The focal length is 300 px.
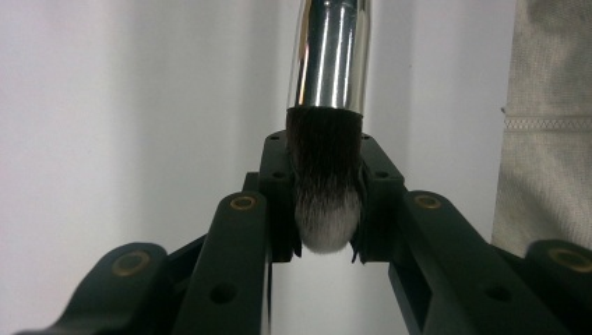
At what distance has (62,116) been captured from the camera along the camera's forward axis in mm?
176

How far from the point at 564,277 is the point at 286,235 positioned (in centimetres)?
6.2

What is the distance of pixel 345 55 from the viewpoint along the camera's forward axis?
83 mm

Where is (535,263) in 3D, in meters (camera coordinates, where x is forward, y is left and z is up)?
(0.061, -0.048, -0.019)

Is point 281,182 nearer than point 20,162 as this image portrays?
Yes

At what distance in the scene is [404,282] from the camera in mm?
76

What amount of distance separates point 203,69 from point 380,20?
0.10 meters

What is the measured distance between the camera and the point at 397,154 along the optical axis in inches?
7.09

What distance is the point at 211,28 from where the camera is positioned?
172 millimetres

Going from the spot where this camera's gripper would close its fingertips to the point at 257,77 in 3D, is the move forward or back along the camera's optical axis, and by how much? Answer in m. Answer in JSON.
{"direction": "forward", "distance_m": 0.063}

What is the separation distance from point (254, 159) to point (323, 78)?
0.10m

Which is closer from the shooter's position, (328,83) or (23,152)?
(328,83)

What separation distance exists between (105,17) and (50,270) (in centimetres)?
15.6

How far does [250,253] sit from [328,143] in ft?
0.12

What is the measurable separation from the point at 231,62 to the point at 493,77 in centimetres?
15.3

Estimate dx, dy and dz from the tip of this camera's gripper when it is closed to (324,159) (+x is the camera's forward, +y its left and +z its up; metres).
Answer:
(-0.027, 0.002, 0.004)

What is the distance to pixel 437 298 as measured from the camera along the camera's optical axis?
57 mm

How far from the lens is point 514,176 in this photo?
0.21 meters

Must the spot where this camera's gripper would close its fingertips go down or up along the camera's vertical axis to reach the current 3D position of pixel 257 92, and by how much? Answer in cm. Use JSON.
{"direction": "up", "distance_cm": 4.5}

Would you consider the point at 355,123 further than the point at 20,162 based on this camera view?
No

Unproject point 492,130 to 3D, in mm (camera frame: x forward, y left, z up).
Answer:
(179, -117, 22)

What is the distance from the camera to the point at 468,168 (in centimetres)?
18.2

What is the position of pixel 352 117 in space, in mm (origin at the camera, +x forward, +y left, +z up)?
(85, -16, 14)

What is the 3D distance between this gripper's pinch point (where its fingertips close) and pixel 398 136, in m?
0.09

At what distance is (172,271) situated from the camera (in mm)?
67
